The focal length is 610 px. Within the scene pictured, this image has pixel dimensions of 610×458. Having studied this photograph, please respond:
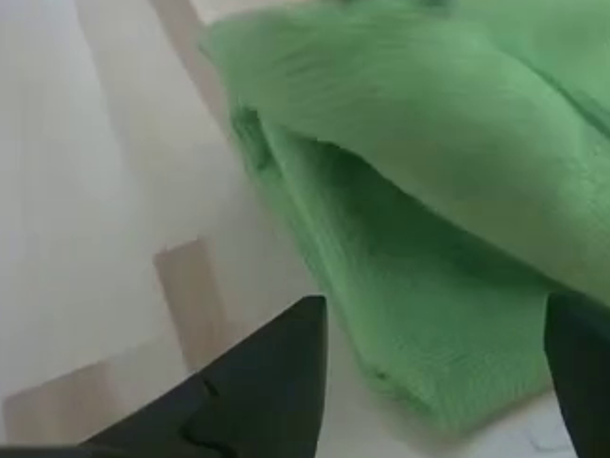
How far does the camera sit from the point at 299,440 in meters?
0.084

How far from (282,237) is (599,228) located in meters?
0.087

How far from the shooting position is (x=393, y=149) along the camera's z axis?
0.414 ft

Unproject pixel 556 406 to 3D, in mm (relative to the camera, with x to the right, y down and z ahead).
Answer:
(61, 43, 142)

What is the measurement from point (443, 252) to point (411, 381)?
0.038 m

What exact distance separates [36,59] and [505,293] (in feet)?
0.618

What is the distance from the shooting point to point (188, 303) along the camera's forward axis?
0.169m

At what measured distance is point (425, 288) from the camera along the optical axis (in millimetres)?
161

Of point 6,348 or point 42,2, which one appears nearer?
point 6,348

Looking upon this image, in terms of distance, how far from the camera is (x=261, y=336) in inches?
3.37

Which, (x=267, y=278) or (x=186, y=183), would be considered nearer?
(x=267, y=278)

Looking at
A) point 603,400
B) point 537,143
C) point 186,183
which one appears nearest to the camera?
point 603,400

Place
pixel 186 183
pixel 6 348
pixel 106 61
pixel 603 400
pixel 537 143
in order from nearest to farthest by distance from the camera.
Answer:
1. pixel 603 400
2. pixel 537 143
3. pixel 6 348
4. pixel 186 183
5. pixel 106 61

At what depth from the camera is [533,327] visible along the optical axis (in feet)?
0.501

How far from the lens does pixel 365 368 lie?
0.498ft

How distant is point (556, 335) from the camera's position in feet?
0.322

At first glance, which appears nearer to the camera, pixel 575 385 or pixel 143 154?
pixel 575 385

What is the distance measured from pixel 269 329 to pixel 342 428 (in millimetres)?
66

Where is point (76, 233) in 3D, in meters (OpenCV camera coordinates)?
(-0.066, 0.001, 0.186)

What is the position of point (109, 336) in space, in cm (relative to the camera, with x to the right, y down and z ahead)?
(-5.0, 2.8, 16.5)

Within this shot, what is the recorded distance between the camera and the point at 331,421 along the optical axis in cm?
14.6

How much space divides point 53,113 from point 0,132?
0.68 inches

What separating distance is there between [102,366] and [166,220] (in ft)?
0.151
